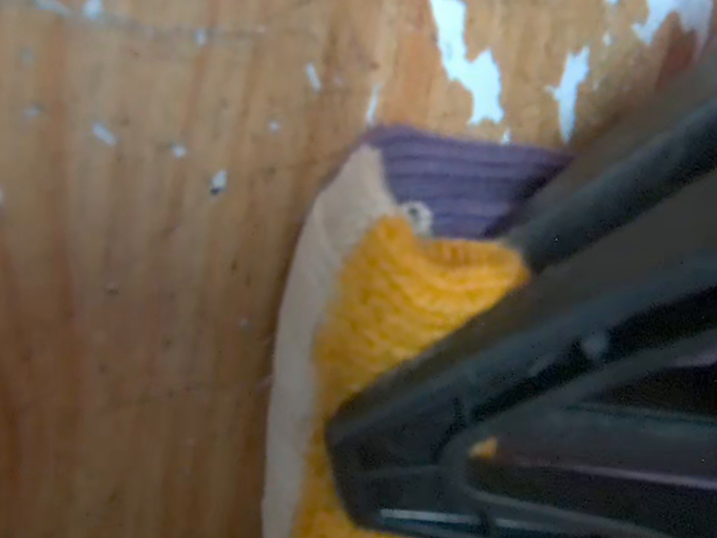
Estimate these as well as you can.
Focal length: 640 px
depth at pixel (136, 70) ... 6.7 centimetres
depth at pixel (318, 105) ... 8.1 centimetres
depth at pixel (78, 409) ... 7.3 centimetres
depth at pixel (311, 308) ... 7.9 centimetres
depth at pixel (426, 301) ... 7.2 centimetres
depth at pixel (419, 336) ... 7.3 centimetres
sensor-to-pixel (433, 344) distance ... 7.3 centimetres
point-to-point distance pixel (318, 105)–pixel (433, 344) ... 3.1 centimetres
